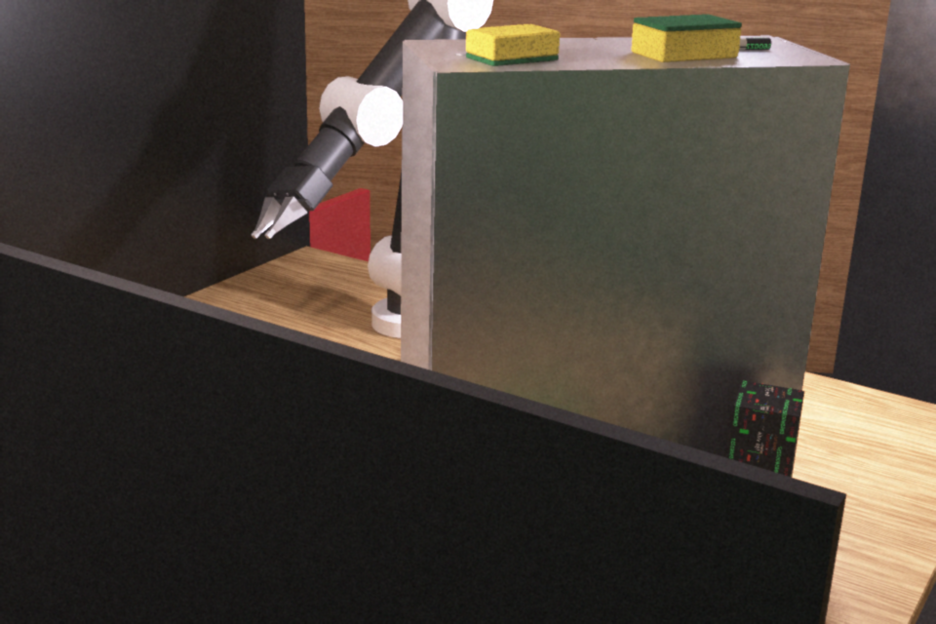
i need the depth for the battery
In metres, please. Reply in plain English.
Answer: That's 1.45m.
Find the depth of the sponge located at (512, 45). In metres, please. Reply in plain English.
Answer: 1.32m from the camera.
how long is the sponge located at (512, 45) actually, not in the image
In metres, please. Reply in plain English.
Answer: Around 0.10m, longest side.
